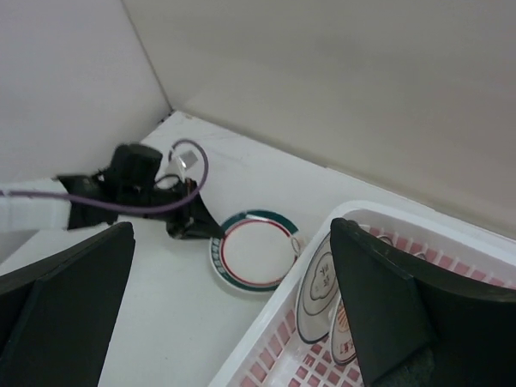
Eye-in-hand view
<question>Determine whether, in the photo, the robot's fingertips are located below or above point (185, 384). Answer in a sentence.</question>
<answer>The robot's fingertips appear above point (185, 384) in the photo.</answer>
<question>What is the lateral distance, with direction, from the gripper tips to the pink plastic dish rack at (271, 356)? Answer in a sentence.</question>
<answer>Compared with the fingertips, the pink plastic dish rack at (271, 356) sits off to the side by 4.3 centimetres to the right.</answer>
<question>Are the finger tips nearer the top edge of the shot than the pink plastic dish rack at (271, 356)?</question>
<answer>Yes.</answer>
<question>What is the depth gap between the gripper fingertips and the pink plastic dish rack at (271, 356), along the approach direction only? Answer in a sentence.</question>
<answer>In the pointing direction, the distance still to close between the jaws and the pink plastic dish rack at (271, 356) is 3.3 centimetres.</answer>
